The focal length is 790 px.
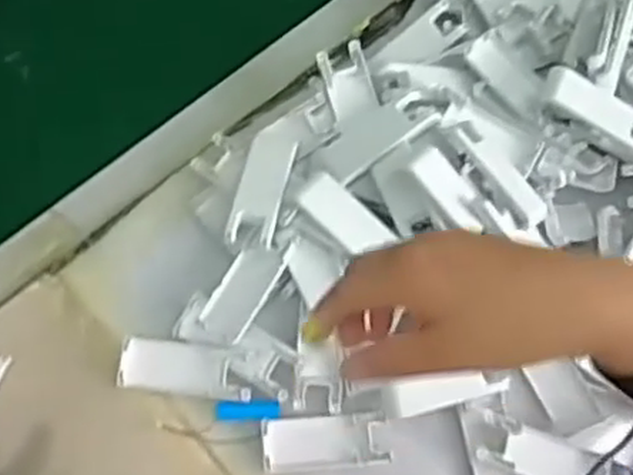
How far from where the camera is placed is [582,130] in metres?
0.701

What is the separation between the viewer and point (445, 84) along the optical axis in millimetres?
682

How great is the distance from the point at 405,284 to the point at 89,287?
0.350m

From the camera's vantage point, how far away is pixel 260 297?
0.635 meters

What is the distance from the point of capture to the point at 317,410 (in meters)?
0.633

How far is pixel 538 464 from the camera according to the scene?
0.640 meters

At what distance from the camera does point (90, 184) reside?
69.0 cm

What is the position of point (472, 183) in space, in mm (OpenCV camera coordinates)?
(123, -43, 640)

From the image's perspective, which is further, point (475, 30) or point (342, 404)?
point (475, 30)

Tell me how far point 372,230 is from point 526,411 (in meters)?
0.188

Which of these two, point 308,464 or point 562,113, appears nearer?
point 308,464

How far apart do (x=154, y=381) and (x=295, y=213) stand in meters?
0.173

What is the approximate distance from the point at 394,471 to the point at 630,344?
31.5 cm

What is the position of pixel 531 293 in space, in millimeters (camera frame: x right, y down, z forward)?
(94, 24, 360)

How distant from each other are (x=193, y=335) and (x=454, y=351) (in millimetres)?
310

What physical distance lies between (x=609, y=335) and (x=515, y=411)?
31.7cm

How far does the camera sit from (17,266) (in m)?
0.644

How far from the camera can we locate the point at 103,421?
62.3 centimetres

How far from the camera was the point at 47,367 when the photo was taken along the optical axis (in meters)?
0.627

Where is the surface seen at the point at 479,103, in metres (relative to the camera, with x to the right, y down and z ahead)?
(0.139, -0.115, 0.684)

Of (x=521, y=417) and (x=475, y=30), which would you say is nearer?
(x=521, y=417)
